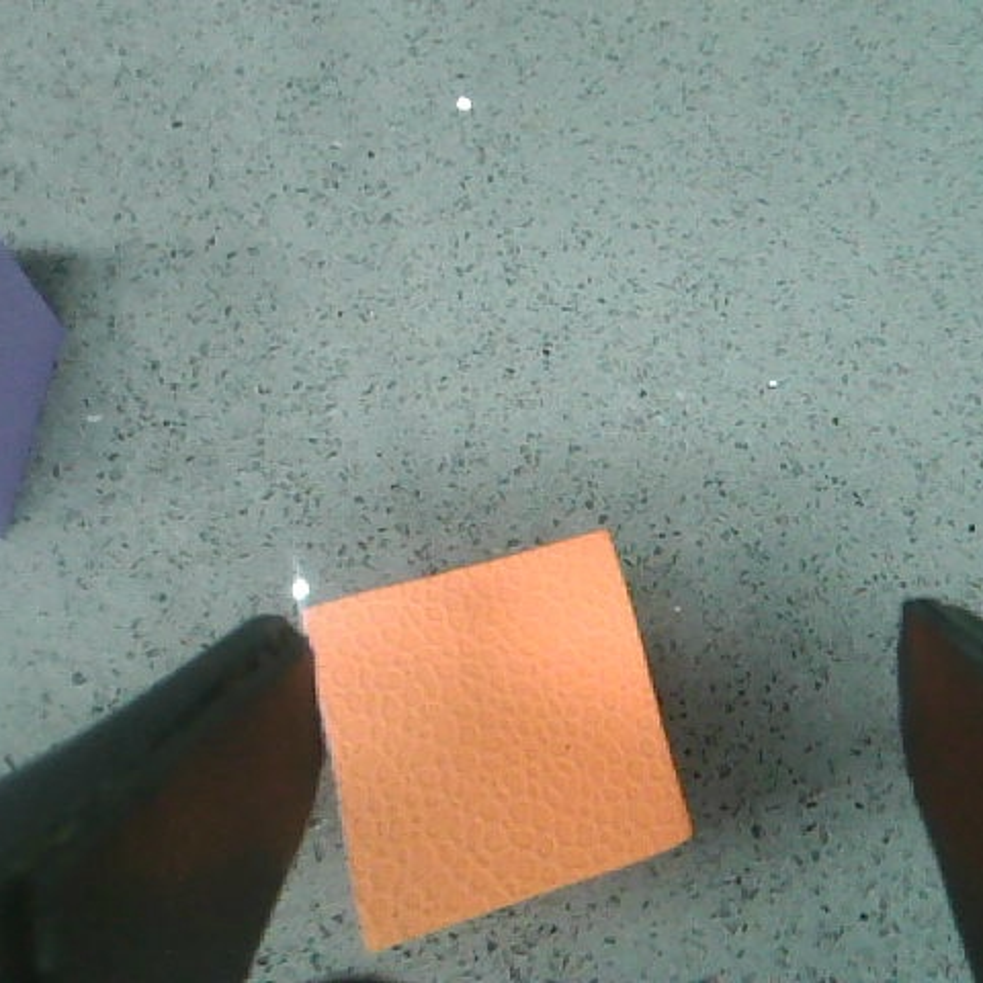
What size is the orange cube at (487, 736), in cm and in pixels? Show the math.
True span ≈ 5.8 cm
Opposite edges: (444, 575), (531, 895)
Apparent span = sqrt((531 - 444)^2 + (895 - 575)^2) = 332 px
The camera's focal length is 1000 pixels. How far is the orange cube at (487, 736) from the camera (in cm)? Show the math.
Depth = focal length * true span / apparent span = 1000 * 5.8 / 332 = 17.5 cm
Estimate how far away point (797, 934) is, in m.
0.231
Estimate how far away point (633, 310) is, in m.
0.292
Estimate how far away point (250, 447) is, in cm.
26.2
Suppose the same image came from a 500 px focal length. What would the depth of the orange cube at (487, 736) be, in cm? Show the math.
Depth = focal length * true span / apparent span = 500 * 5.8 / 332 = 8.7 cm
